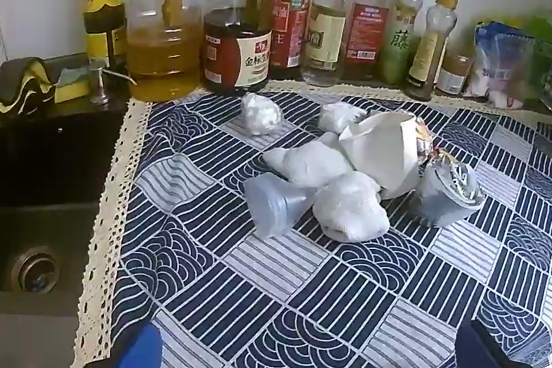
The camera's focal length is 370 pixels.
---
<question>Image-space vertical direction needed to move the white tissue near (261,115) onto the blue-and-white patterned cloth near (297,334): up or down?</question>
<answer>down</answer>
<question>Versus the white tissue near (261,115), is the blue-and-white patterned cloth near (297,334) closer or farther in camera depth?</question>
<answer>closer</answer>
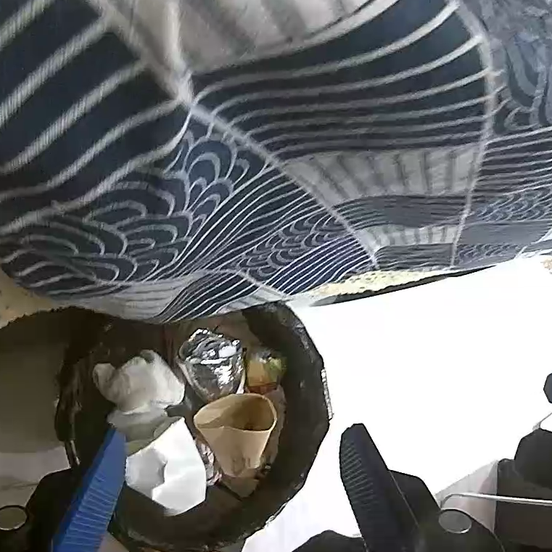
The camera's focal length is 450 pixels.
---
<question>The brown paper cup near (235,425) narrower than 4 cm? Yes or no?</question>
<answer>No</answer>
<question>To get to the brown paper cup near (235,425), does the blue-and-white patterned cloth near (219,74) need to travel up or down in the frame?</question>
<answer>down</answer>
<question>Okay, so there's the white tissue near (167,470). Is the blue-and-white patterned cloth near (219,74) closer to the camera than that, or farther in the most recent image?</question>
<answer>closer</answer>
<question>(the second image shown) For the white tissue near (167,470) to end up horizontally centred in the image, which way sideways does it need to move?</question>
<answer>right</answer>
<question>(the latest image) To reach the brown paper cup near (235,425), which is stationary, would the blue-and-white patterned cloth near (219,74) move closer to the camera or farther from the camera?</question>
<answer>farther</answer>
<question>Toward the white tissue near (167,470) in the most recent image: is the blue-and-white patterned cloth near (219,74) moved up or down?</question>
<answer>down</answer>
